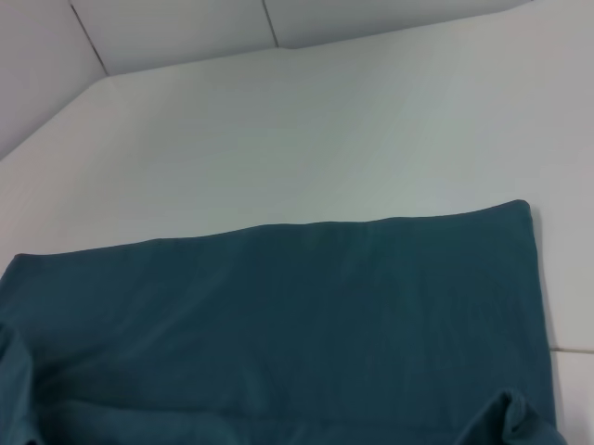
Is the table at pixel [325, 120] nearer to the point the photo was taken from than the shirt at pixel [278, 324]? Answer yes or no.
No

